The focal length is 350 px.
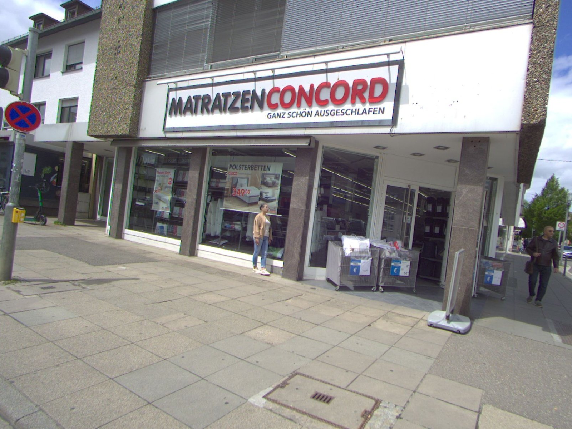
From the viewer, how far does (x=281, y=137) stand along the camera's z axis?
24.7 feet

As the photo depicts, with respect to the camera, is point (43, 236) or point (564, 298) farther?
point (43, 236)

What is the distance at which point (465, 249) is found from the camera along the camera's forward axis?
5.55m

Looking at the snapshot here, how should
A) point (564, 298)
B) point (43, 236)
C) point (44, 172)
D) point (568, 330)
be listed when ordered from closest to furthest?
point (568, 330), point (564, 298), point (43, 236), point (44, 172)

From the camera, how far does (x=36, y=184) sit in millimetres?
14988

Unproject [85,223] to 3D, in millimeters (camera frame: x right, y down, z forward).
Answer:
(-7960, 363, 14504)

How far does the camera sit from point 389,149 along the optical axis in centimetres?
731

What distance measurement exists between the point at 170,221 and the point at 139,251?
2.19 meters

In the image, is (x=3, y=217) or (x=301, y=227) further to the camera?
(x=3, y=217)

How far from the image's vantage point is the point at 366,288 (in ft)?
23.4

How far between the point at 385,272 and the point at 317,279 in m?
1.49

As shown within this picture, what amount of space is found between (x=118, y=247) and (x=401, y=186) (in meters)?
7.22

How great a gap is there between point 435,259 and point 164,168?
9348 mm

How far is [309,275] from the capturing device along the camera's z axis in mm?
7508

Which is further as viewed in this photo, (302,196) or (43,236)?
(43,236)

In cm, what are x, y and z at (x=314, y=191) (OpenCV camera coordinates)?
(62, -48, 755)

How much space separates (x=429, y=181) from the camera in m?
8.03

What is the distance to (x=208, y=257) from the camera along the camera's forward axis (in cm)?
902

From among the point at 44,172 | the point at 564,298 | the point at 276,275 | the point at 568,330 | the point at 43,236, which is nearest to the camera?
the point at 568,330

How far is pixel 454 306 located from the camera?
17.3 feet

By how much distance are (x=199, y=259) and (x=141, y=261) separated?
149cm

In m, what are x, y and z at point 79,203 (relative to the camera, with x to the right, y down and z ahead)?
(-9.08, -0.44, 16.09)

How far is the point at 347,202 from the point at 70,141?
1609cm
